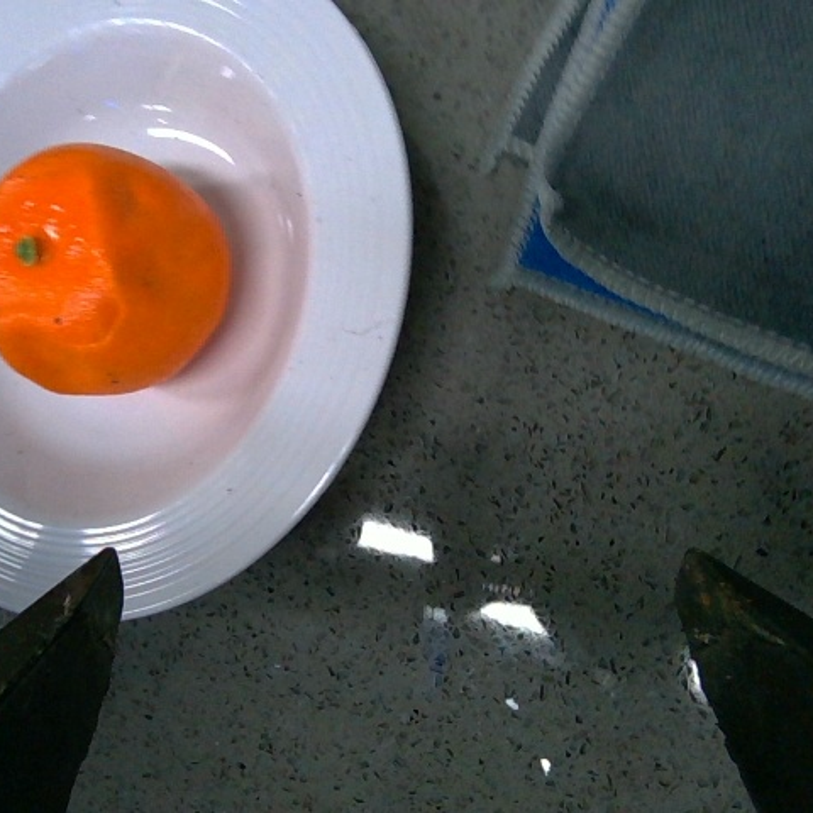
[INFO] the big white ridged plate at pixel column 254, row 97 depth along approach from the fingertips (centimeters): 15
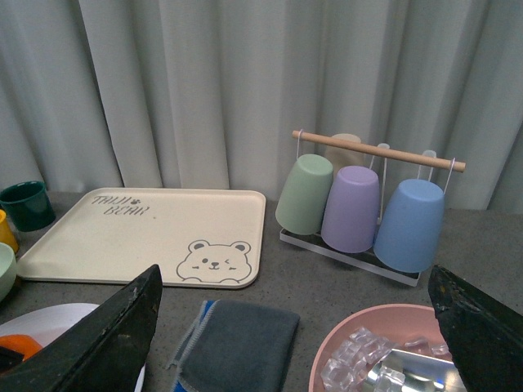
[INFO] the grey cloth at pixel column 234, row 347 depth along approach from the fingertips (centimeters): 17
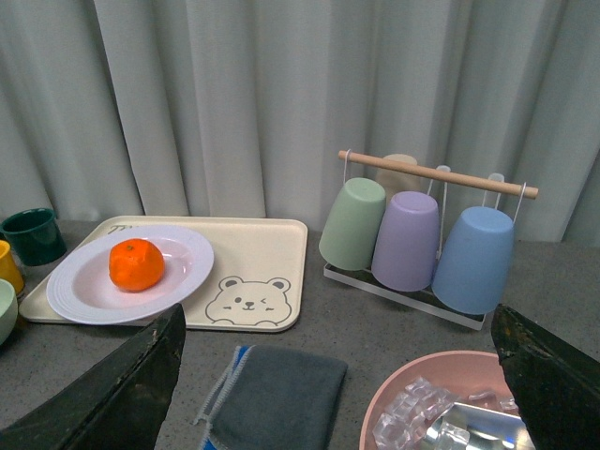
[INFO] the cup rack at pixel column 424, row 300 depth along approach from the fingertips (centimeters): 32
